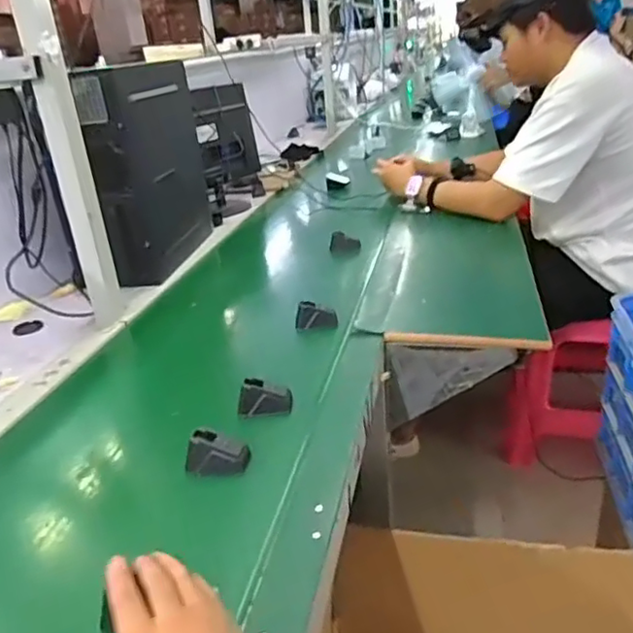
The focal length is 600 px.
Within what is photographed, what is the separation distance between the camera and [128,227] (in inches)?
44.42

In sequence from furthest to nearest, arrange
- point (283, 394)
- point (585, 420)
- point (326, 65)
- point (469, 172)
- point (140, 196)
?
point (326, 65) → point (469, 172) → point (585, 420) → point (140, 196) → point (283, 394)

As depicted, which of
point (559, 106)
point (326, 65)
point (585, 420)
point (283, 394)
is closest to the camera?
point (283, 394)

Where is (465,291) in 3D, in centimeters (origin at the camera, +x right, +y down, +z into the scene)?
(38.4, -6.4, 153.6)

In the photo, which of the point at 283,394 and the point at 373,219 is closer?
the point at 283,394

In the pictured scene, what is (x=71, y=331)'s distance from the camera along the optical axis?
40.56 inches

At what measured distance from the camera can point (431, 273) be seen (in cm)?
154.3

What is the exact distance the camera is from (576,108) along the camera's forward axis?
1290mm

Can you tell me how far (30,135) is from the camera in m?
0.989

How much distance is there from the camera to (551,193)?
1.362 meters

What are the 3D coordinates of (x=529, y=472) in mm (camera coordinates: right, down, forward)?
(565, 413, 1581)

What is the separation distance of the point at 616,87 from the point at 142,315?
1063mm

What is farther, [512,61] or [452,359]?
[512,61]

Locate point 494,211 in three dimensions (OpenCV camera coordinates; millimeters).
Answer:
(418, -247, 1400)

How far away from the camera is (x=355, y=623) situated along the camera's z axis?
0.838 metres

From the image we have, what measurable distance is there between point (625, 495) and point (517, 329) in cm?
59.0

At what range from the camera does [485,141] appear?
7.628ft

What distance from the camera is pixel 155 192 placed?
1.174m

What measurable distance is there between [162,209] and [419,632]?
881mm

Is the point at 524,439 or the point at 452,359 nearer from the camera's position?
the point at 452,359

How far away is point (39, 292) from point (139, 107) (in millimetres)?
390

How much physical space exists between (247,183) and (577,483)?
3.983 feet

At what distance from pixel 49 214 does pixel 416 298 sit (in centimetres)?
90.0
